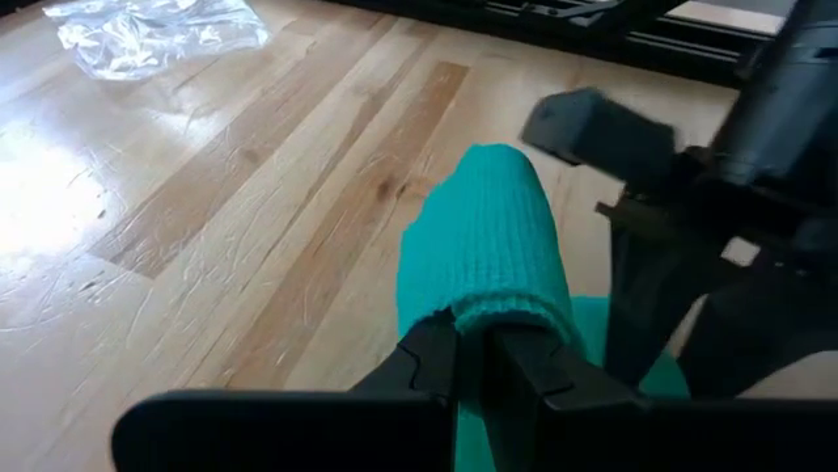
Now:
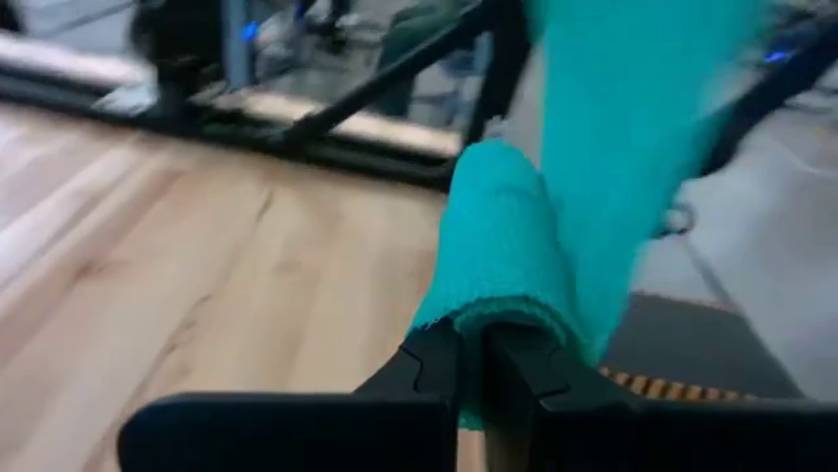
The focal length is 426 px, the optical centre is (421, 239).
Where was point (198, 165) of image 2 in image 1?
[481, 59]
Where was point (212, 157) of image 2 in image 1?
[496, 50]
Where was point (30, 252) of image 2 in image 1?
[324, 160]
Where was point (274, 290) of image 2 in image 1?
hidden
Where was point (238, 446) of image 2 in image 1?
on the gripper
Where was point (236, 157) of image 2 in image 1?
[524, 50]
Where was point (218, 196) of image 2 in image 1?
[517, 98]
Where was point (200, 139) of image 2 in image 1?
[476, 27]
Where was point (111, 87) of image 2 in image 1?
out of view
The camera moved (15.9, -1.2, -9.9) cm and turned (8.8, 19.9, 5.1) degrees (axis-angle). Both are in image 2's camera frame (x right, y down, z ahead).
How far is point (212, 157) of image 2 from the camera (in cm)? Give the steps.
In image 1: (496, 50)
Lens distortion: small
Without the rotation = (496, 50) rotated by (-8.8, -19.9, -5.1) degrees = (333, 124)
Shift in x = 333 − 212 = 121 px
Pixels from centre = 333 − 421 = -88 px
Depth = (focal length × move right − pixels from centre × move ahead) ÷ shift = (426 × 15.9 − (-88) × (-9.9)) ÷ 121 = (6773.4 − 871.2) ÷ 121 = 5902.2 ÷ 121 = 48.8 cm
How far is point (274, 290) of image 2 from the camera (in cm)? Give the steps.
In image 1: hidden, so can't triangulate
Depth ≈ 35.9 cm
